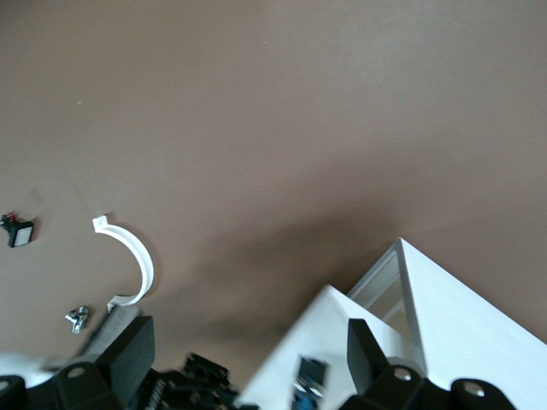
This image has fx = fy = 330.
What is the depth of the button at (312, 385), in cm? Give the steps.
Physical span: about 2.6 cm
Endpoints: (294, 383), (323, 387)
Span in the image = sqrt((323 - 294)^2 + (387 - 383)^2) = 29 px
Distance = focal length * physical span / span in the image = 330 * 2.6 / 29 = 29.6 cm
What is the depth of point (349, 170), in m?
0.47
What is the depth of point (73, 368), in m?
0.11
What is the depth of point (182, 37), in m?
0.47
